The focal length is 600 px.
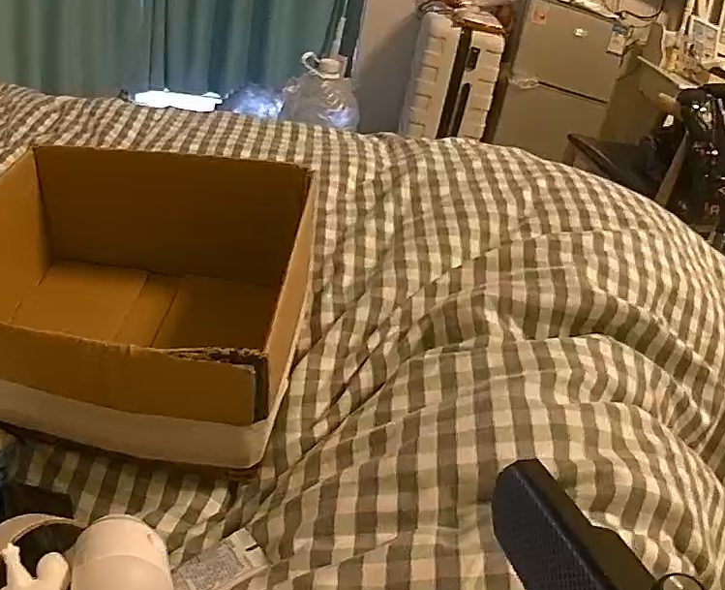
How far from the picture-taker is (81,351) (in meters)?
0.269

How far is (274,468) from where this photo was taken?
339 mm

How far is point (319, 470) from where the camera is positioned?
310mm

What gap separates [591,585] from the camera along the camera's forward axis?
7.5 cm

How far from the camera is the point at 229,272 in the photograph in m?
0.454

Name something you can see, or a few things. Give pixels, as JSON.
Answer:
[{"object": "checked duvet", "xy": [491, 411]}, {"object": "small flat sachet", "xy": [220, 571]}, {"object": "open cardboard box", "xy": [94, 372]}]

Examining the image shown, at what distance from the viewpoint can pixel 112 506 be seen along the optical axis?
0.304 meters

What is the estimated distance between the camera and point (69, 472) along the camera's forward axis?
310 mm

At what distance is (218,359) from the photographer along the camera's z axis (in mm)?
277
